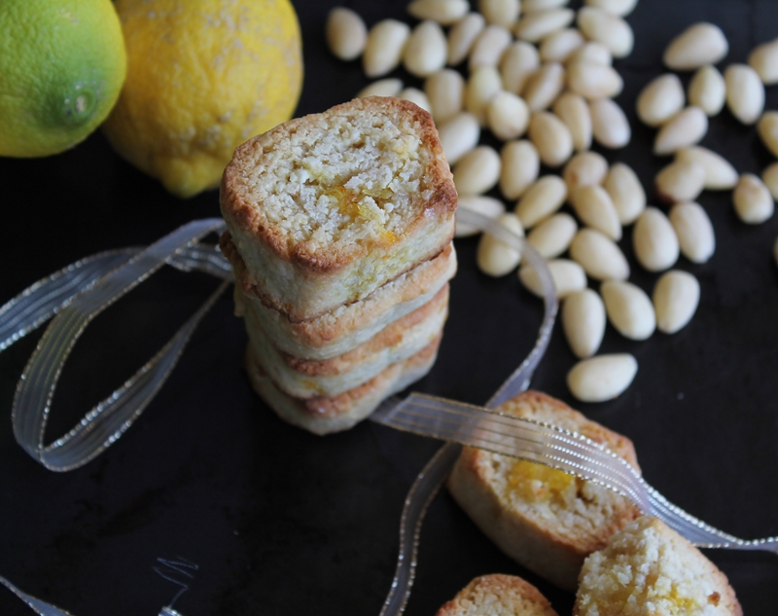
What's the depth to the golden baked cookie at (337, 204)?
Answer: Seen from the camera, the golden baked cookie at (337, 204) lies at a depth of 29.8 centimetres.
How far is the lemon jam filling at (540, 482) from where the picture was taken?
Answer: From the lens, the lemon jam filling at (540, 482) is about 33.8 centimetres away.
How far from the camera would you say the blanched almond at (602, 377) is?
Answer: From the viewpoint of this photo, the blanched almond at (602, 377) is 36.8 centimetres away.
